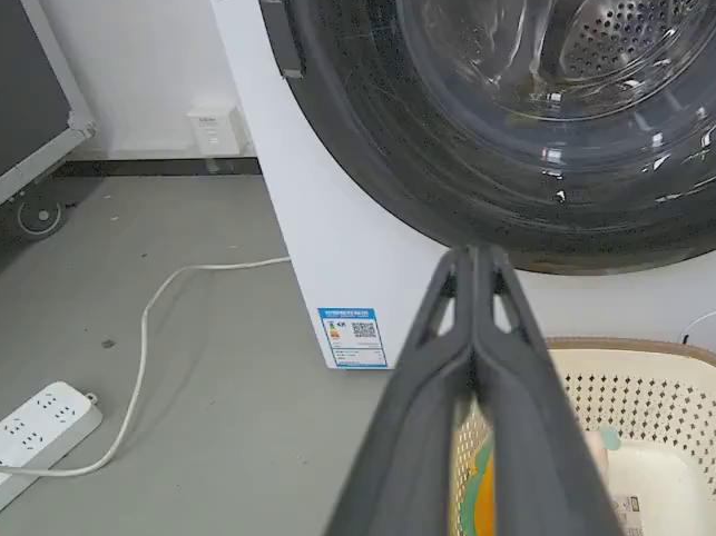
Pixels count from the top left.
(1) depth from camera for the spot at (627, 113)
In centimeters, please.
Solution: About 45.4cm.
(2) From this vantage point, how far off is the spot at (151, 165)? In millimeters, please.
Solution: About 1347mm.
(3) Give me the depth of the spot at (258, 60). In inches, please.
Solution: About 18.9in.
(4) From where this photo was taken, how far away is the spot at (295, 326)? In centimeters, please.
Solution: About 87.5cm.
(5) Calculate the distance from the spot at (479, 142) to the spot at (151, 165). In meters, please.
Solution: About 1.036m.
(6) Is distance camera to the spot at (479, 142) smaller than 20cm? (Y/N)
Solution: N.
